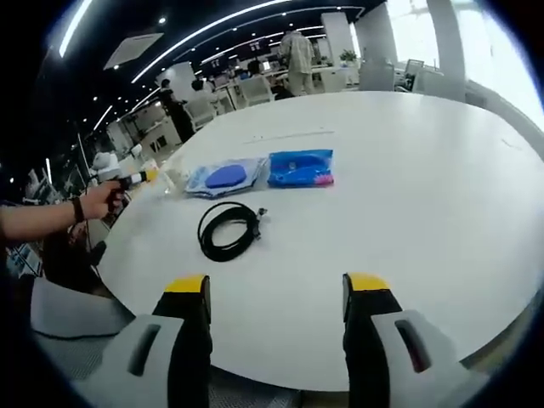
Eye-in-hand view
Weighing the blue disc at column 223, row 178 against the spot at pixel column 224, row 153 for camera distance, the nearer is the blue disc at column 223, row 178.
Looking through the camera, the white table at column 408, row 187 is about 25.9 cm away.
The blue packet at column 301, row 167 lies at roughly 35.0 cm from the camera.
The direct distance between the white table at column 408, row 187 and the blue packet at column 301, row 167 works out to 21.3 cm.
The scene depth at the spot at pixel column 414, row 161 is 30.1 cm.
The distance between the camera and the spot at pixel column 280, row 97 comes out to 223.3 cm.
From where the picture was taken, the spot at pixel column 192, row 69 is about 385.9 cm away.
